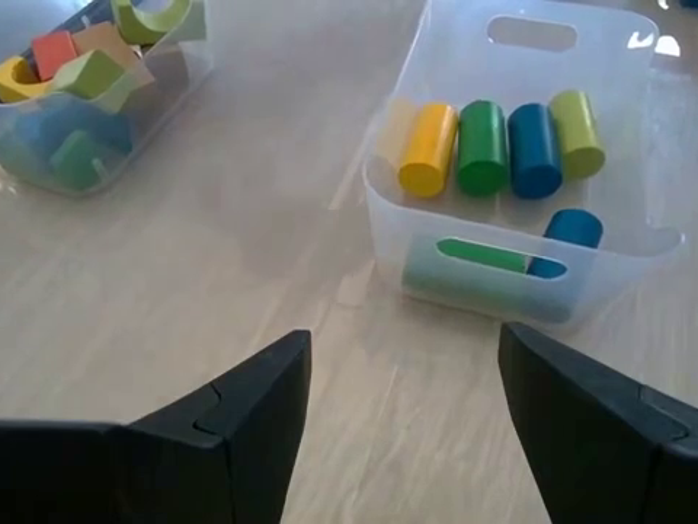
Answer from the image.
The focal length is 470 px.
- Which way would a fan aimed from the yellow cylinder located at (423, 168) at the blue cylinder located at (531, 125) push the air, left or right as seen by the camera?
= right
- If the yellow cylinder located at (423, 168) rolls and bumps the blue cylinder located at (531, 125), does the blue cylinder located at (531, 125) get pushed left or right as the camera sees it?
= right
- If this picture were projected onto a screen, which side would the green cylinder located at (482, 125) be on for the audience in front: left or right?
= right
